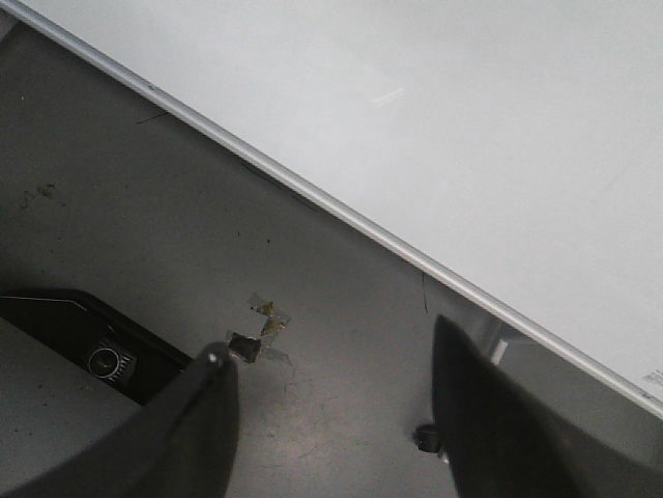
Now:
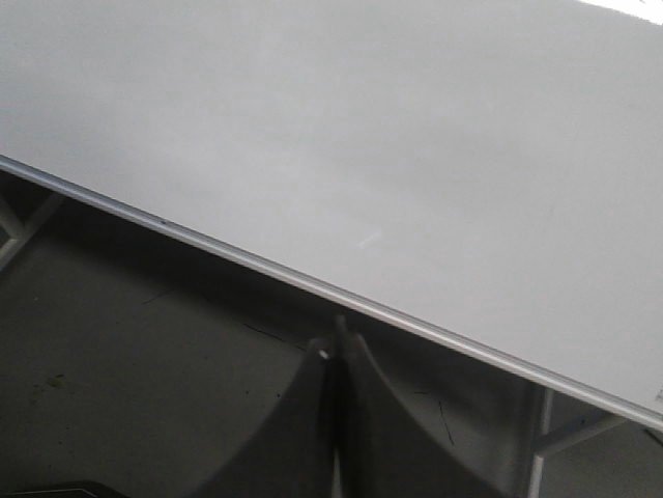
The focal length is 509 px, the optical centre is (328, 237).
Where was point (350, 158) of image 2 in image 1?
[387, 66]
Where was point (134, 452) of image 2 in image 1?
[123, 272]
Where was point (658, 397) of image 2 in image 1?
[647, 377]
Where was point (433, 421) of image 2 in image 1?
[413, 290]
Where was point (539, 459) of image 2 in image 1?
[504, 343]
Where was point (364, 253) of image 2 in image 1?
[379, 177]
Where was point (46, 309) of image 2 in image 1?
[34, 112]
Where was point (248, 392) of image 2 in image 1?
[239, 234]
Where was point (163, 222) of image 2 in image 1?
[152, 87]
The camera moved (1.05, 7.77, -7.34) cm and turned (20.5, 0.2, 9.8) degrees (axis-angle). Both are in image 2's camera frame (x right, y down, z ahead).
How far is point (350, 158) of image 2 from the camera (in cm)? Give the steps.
In image 1: (387, 66)
Lens distortion: small
Without the rotation = (387, 66) rotated by (-20.5, -0.2, -9.8) degrees = (369, 246)
Disparity in y = 246 - 158 = 88 px
Pixels from centre = 246 - 237 = 9 px
Depth = (focal length × move down - pixels from centre × move ahead) / disparity = (509 × 7.77 - 9 × (-7.34)) / 88 = (3954.93 - (-66.06)) / 88 = 4020.99 / 88 = 45.7 cm
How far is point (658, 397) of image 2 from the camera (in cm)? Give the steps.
In image 1: (647, 377)
Lens distortion: small
Without the rotation = (647, 377) rotated by (-20.5, -0.2, -9.8) degrees = (736, 531)
Disparity in y = 531 - 397 = 134 px
Pixels from centre = 531 - 237 = 294 px
Depth = (focal length × move down - pixels from centre × move ahead) / disparity = (509 × 7.77 - 294 × (-7.34)) / 134 = (3954.93 - (-2157.96)) / 134 = 6112.89 / 134 = 45.6 cm
